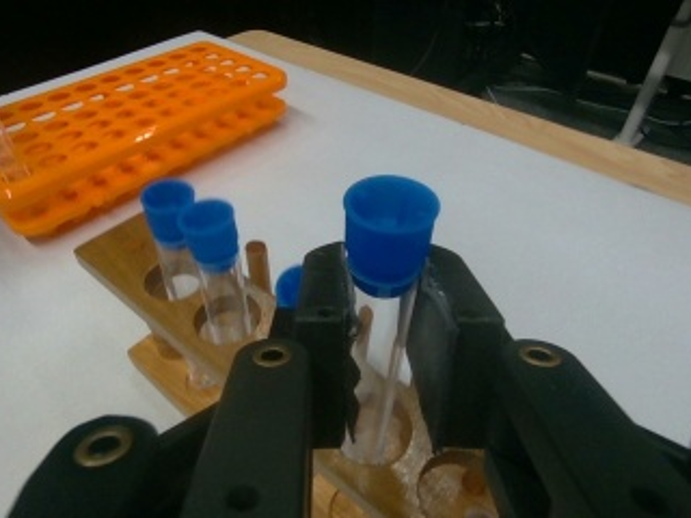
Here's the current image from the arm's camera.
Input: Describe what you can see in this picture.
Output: A black gripper is around a clear tube with a blue cap above a wooden rack holding similar tubes, with an orange plastic rack behind it on a white tabletop.
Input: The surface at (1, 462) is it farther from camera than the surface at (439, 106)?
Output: No.
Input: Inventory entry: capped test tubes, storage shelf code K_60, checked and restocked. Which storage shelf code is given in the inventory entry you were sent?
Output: The storage shelf code is K_60.
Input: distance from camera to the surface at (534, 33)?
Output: 187.8 centimeters.
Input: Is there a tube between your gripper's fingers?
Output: Yes, there is a clear tube between my gripper's fingers.
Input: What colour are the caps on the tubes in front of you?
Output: Blue.
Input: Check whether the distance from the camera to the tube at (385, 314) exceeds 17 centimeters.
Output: No.
